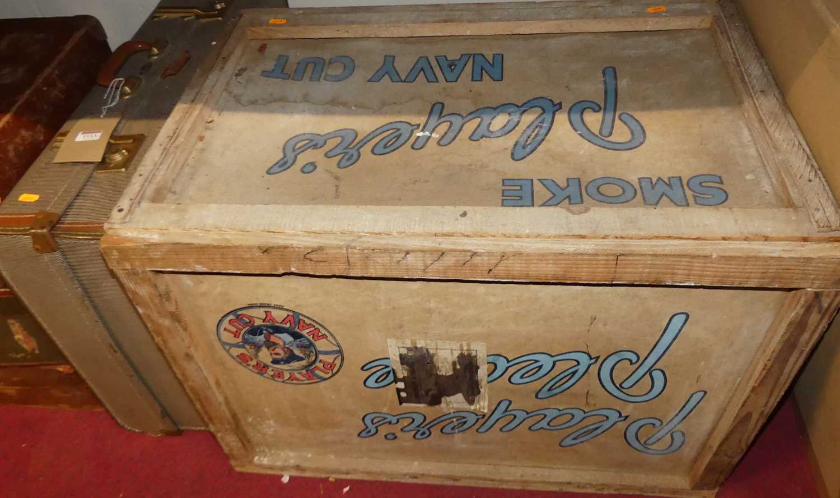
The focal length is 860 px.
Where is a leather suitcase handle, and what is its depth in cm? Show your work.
Position in the image: (124, 56)
Edge pixels: (97, 84), (159, 40)
Apparent size = sqrt((159 - 97)**2 + (84 - 40)**2) = 76 px
Real size ~ 8.8 cm
Distance = focal length * real size / apparent size = 860 * 8.8 / 76 = 99.6 cm
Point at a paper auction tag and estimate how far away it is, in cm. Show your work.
Position in the image: (87, 141)
Edge pixels: (53, 161), (119, 116)
Apparent size = sqrt((119 - 53)**2 + (161 - 116)**2) = 80 px
Real size ~ 8.4 cm
Distance = focal length * real size / apparent size = 860 * 8.4 / 80 = 90.3 cm
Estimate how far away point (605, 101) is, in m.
0.871
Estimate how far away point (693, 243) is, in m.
0.718
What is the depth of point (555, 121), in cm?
85.5
